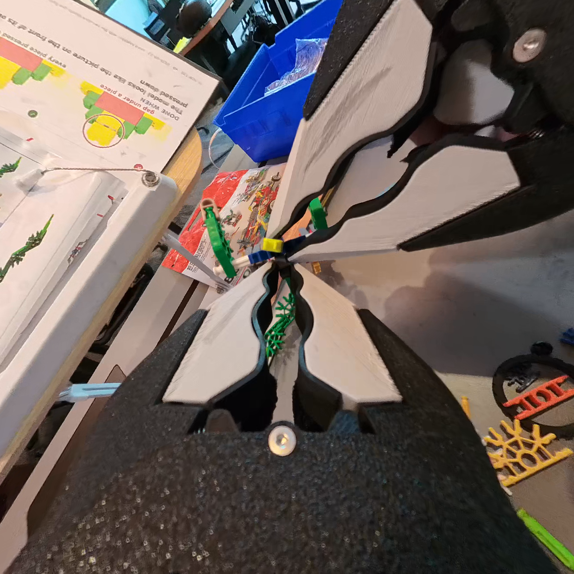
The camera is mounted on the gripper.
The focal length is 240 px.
[request] camera to the surface at (x=128, y=114) longer than camera to the surface at (x=373, y=216)?
[reply] Yes.
[request] Looking at this photo, what's the depth of the surface at (x=114, y=8)?
[reply] Roughly 400.3 centimeters.
[request] Tell me the distance between the camera and the surface at (x=66, y=286).
[reply] Roughly 15.0 centimeters.
[request] Find the real distance, not the image one, between the surface at (x=114, y=8) and the surface at (x=373, y=216).
[reply] Roughly 669.5 centimeters.
[request] So how far away from us is the surface at (x=359, y=294) in this picture?
[reply] Roughly 24.0 centimeters.
[request] Estimate how far from the lens the surface at (x=27, y=535) is.
[reply] Roughly 35.9 centimeters.
[request] quick q: the surface at (x=165, y=315) under 80 centimeters from the cam?
[reply] Yes.
